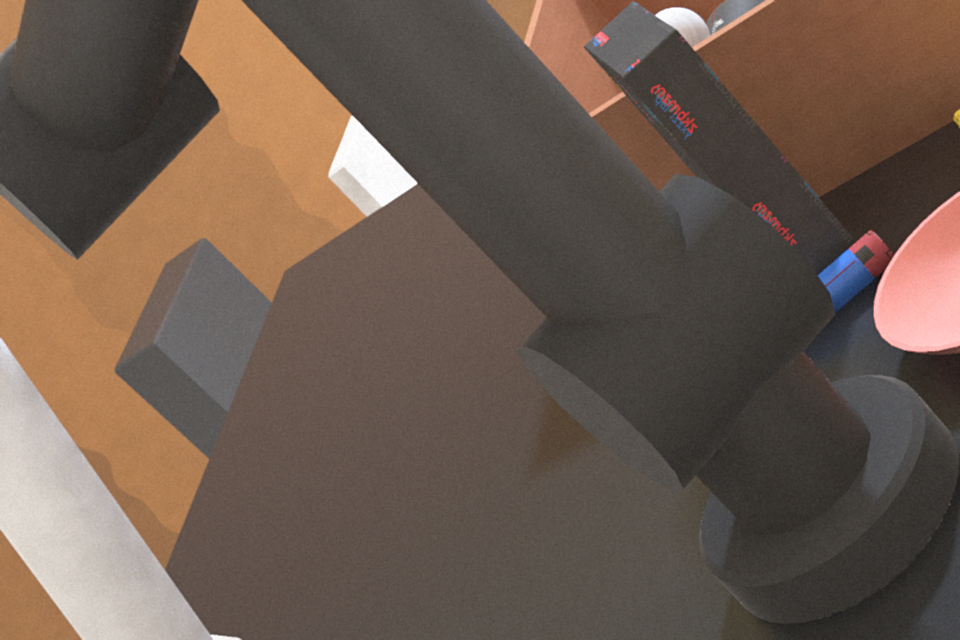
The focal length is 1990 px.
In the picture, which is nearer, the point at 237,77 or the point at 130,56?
the point at 130,56

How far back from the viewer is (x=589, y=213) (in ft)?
2.673

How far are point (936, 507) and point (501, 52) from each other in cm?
27.9

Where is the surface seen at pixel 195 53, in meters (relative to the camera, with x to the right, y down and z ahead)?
(-0.501, -0.469, 3.505)

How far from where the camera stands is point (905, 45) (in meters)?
1.100

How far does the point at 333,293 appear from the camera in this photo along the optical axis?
5.329 ft

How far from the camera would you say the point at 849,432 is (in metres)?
0.884

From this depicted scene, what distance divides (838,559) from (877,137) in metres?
0.355

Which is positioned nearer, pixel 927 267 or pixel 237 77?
pixel 927 267

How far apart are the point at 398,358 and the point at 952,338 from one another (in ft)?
1.815

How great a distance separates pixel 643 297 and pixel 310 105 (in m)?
2.816

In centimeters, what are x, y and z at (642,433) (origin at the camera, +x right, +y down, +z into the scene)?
(6.7, 4.7, 82.4)

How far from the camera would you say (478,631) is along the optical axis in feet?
3.559

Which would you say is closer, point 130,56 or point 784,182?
point 130,56

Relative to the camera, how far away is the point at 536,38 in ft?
4.407

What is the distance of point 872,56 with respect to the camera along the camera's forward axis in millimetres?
1108

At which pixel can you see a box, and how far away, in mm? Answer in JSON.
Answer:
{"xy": [714, 130], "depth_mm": 1039}

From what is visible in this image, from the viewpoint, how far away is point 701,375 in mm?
830
